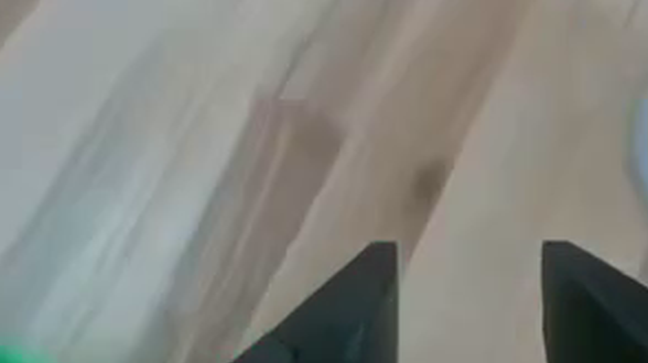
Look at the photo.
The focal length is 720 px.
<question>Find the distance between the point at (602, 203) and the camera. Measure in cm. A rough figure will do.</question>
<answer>about 29 cm</answer>
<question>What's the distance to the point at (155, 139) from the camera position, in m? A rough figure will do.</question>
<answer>about 0.28 m</answer>
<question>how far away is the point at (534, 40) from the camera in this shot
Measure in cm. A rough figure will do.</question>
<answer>about 30 cm</answer>
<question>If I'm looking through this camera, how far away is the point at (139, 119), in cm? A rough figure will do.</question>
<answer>about 28 cm</answer>
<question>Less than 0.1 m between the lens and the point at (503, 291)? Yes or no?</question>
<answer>no</answer>
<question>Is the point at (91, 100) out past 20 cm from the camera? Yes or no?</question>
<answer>yes</answer>
